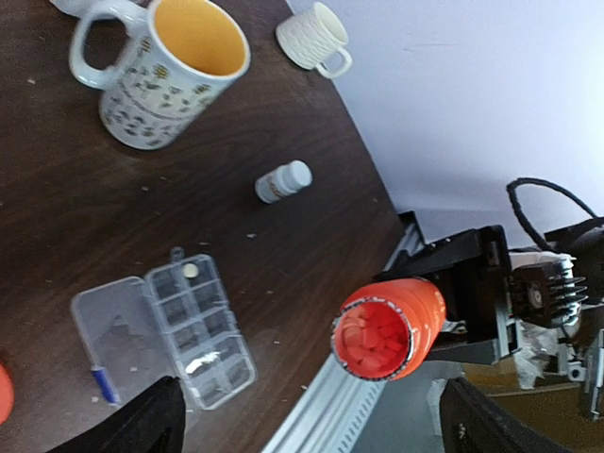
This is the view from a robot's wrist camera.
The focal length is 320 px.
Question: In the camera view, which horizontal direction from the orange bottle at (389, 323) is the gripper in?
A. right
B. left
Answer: B

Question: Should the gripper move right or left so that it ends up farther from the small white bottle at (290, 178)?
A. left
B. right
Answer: B

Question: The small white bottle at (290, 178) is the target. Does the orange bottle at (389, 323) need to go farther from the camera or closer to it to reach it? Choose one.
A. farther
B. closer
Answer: A

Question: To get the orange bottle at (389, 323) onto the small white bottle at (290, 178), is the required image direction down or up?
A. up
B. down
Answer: A

